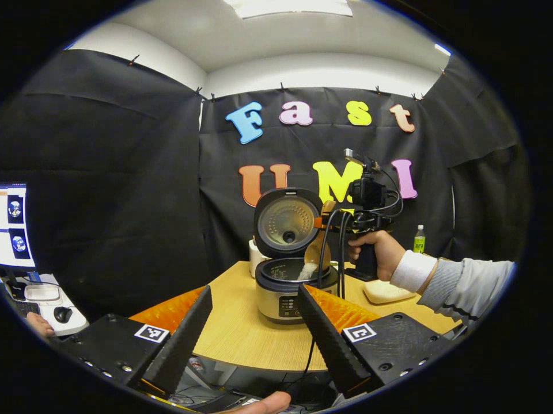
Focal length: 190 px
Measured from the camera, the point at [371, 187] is 311 millimeters away.
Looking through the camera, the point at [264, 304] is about 397 millimeters away.
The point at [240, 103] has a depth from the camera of 1183 millimeters.
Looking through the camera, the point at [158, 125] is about 821 millimeters away.
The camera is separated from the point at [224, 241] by 1114 millimeters.
